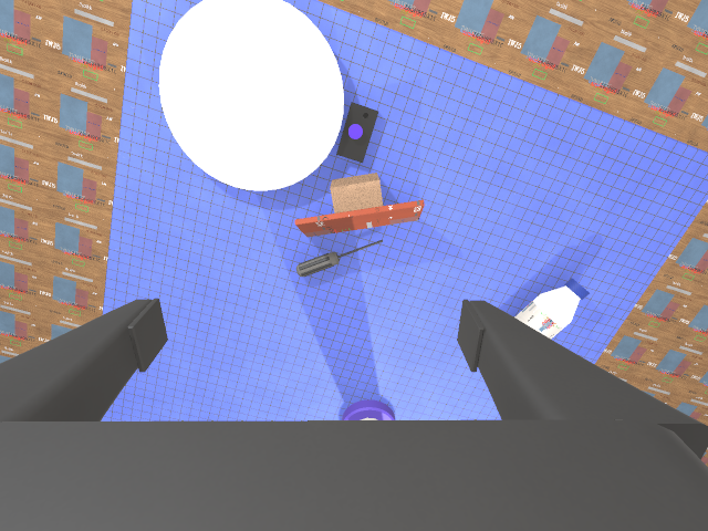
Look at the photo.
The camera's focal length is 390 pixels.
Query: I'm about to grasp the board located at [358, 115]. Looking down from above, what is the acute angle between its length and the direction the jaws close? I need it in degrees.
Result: about 73°
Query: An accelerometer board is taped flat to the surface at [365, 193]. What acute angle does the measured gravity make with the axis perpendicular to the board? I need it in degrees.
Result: about 0°
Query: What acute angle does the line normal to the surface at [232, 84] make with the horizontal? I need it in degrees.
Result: about 90°
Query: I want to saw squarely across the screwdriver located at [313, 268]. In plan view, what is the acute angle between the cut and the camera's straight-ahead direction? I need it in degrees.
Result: about 21°
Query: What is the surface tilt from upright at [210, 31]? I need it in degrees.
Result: about 61°
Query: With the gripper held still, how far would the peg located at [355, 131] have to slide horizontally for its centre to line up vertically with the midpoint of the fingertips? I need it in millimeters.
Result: about 36 mm
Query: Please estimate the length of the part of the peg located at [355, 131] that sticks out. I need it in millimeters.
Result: about 7 mm
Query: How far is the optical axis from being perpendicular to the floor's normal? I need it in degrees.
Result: about 67°
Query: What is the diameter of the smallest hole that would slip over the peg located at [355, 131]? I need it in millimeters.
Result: about 17 mm
